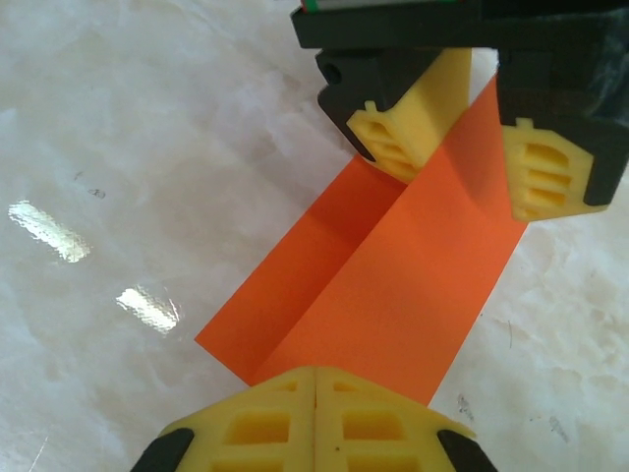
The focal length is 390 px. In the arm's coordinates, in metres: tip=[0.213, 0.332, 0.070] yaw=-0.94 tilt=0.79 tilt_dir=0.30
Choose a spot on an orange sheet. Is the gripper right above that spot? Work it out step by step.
Orange sheet: at (380, 304)
Spot straight below the gripper: (265, 374)
Error right in the image ≈ 0.025 m
Error up in the image ≈ 0.023 m
Image right, in the arm's axes = (cos(yaw), sin(yaw)) = (cos(-0.94), sin(-0.94)) = (0.590, -0.808)
Image up, in the arm's axes = (-sin(yaw), cos(yaw)) = (0.808, 0.590)
Move = error right * image right + error up * image up = 0.025 * (0.590, -0.808) + 0.023 * (0.808, 0.590) = (0.033, -0.007) m
New position = tip + move = (0.213, 0.332) + (0.033, -0.007) = (0.246, 0.325) m
Distance to move = sqrt(0.033^2 + (-0.007)^2) = 0.034 m
Lined up (within 0.02 m)? 0.034 >= 0.02, so no
